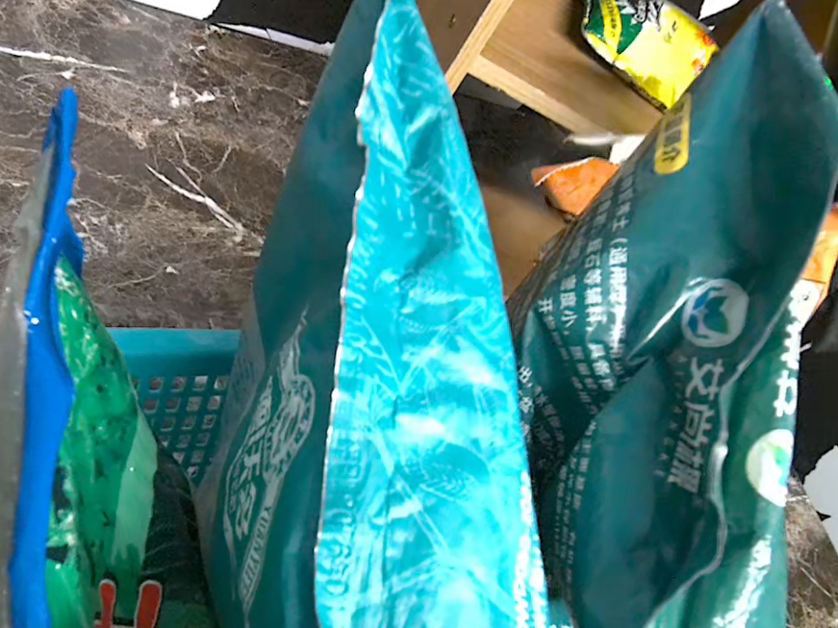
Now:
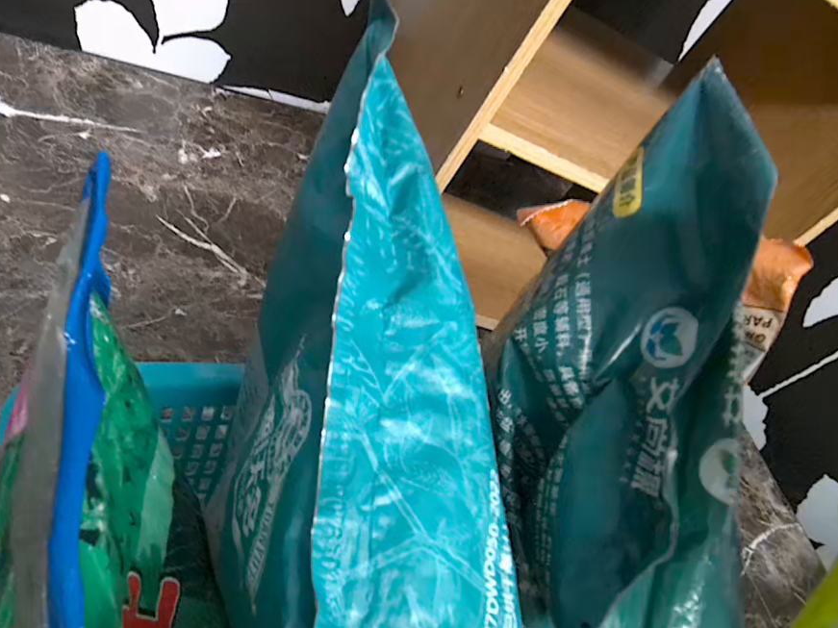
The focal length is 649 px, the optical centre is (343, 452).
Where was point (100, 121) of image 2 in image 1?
[84, 59]
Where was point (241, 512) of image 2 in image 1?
[234, 509]
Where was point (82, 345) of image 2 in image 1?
[46, 325]
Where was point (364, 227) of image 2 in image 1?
[378, 183]
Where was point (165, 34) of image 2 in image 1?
out of view
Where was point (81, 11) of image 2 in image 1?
out of view
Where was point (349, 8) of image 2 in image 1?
out of view
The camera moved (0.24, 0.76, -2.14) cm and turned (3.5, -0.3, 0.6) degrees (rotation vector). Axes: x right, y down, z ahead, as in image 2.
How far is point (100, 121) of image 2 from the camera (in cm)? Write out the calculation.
Same point in image 1: (84, 59)
Lens distortion: small, but non-square pixels can throw off triangulation
Depth ≈ 51.4 cm
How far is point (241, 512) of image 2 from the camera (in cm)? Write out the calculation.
Same point in image 1: (234, 509)
Lens distortion: small
Without the rotation = (234, 509) rotated by (-3.5, 0.3, -0.6) degrees = (238, 550)
Disparity in y = 550 - 512 = 38 px
Pixels from centre = 550 - 452 = 98 px
Depth = (focal length × move down - pixels from centre × move ahead) / disparity = (649 × 0.76 - 98 × (-2.14)) / 38 = (493.24 - (-209.72)) / 38 = 702.96 / 38 = 18.5 cm
